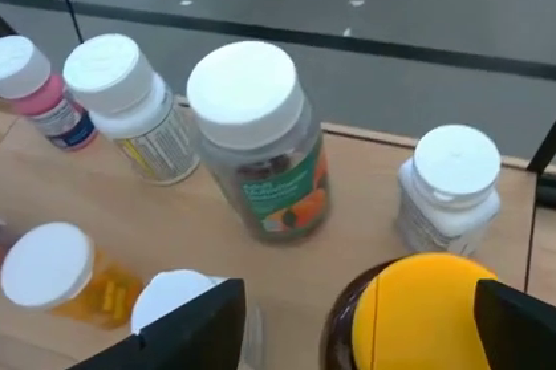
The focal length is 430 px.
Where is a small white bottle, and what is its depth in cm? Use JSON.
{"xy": [113, 81], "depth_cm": 23.3}
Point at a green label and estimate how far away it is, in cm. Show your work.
Position in the image: (288, 198)
Opposite edges: (255, 215), (325, 175)
Size in pixels = √((325 - 255)² + (215 - 175)²) = 81 px
Actual size ≈ 4.4 cm
Distance from the camera = focal length · actual size / size in pixels = 430 · 4.4 / 81 = 23.4 cm
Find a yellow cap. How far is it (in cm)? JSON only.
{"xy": [421, 360], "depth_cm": 11.0}
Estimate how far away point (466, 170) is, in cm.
19.5
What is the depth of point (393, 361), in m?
0.11
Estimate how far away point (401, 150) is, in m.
0.30
